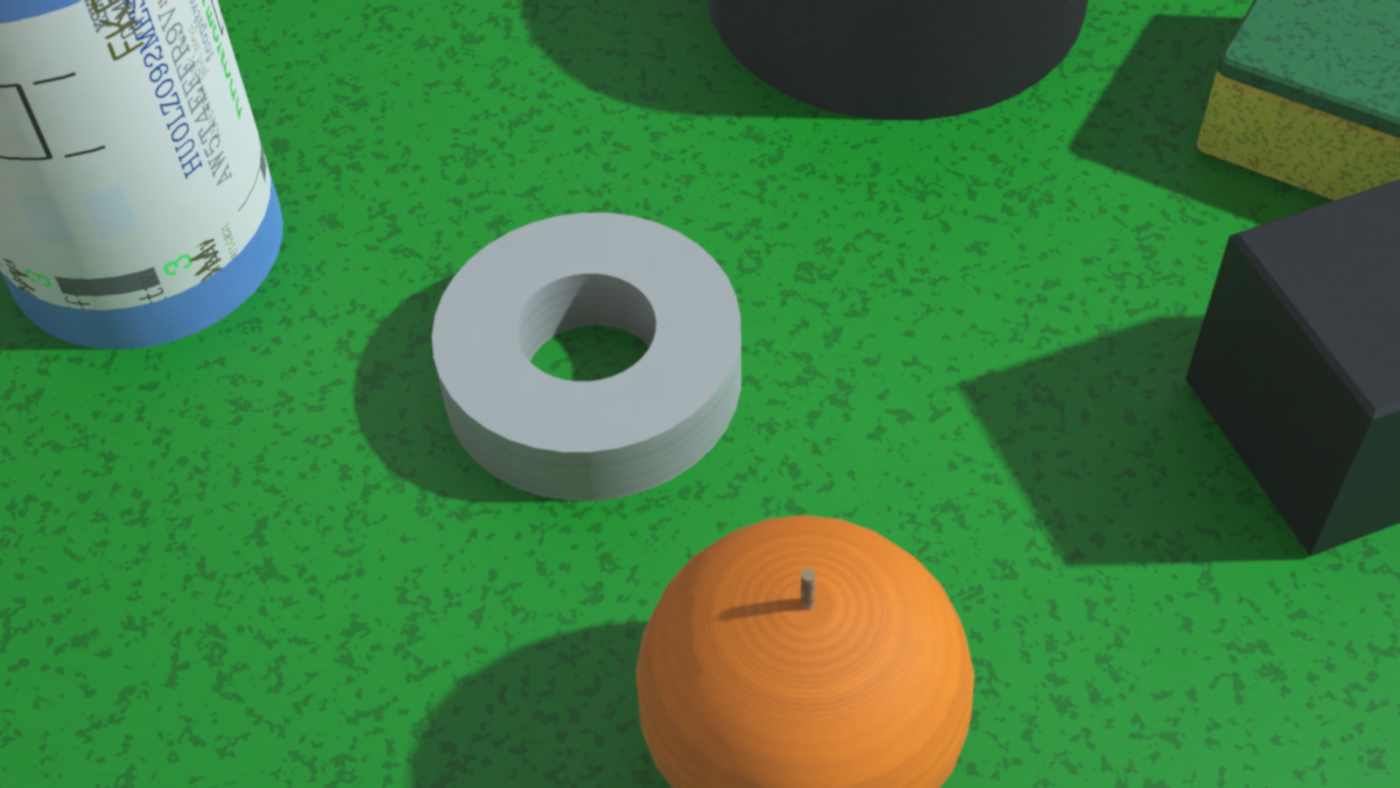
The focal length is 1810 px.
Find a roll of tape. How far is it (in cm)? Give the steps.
Pixel: (599, 418)
Edge pixels: (434, 357), (740, 357)
Apparent span = 740 − 434 = 306 px
Actual span ≈ 6.9 cm
Depth = focal length × actual span ÷ apparent span = 1810 × 6.9 ÷ 306 = 40.8 cm
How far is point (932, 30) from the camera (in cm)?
45.2
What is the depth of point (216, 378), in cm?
43.1
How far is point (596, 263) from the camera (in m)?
0.424
